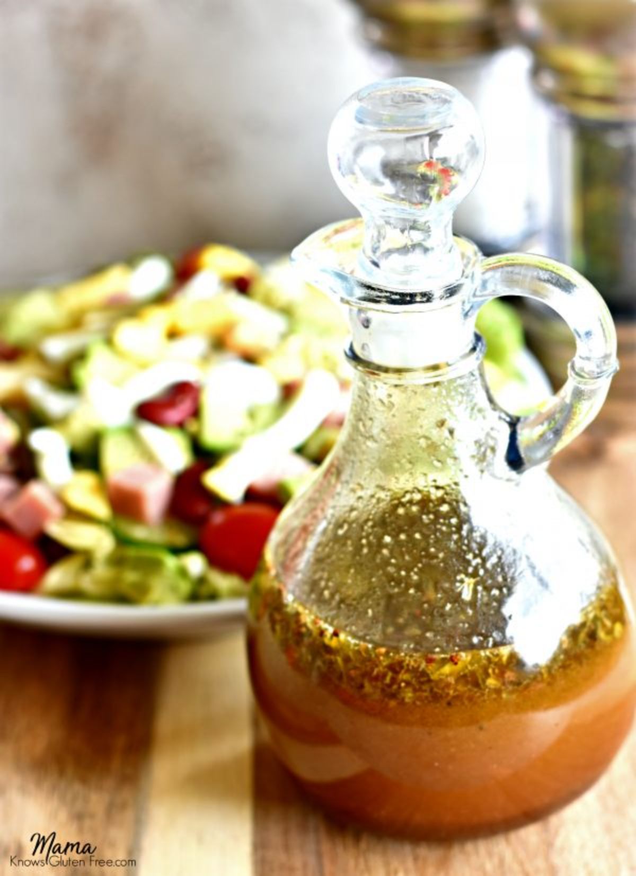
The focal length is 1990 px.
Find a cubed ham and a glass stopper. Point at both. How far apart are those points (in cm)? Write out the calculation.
Cubed ham: pixel (141, 492), depth ≈ 57.5 cm
Glass stopper: pixel (407, 176), depth ≈ 42.6 cm
Gap in the image plane ≈ 10.0 cm
Depth gap = 57.5 - 42.6 = 14.9 cm
Distance = sqrt(gap in the image plane^2 + depth gap^2) = sqrt(10.0^2 + 14.9^2) = 17.9 cm
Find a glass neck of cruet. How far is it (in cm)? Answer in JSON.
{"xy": [418, 420], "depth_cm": 45.5}
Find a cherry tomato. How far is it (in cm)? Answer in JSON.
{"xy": [237, 536], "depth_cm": 56.7}
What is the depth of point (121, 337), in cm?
63.0
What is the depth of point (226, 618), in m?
0.535
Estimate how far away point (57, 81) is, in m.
0.761
